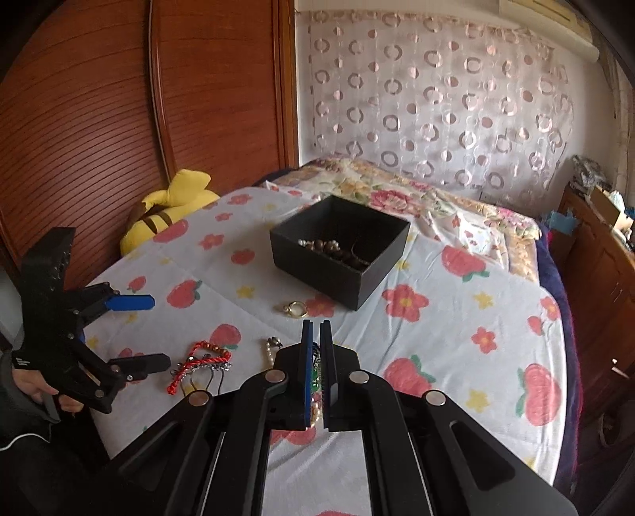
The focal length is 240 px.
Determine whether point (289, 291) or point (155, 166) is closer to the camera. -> point (289, 291)
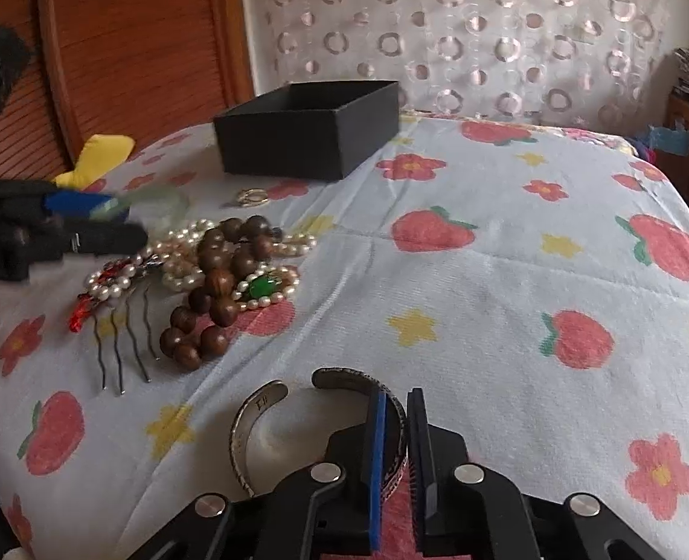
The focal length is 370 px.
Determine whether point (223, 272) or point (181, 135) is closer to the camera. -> point (223, 272)
